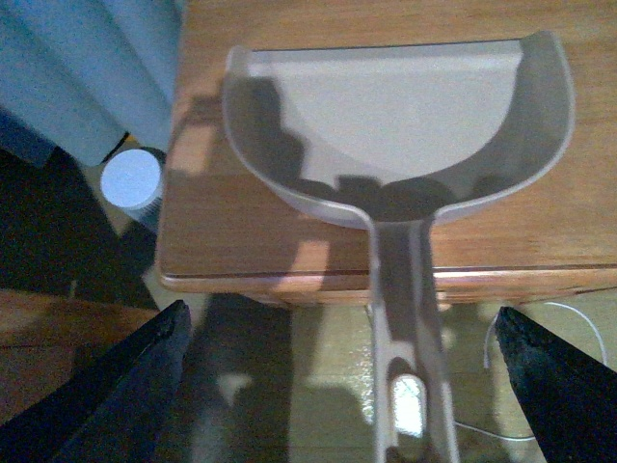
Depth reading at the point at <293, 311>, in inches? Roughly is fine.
30
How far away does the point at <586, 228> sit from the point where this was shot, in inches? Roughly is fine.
10
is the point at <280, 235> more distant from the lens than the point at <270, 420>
no
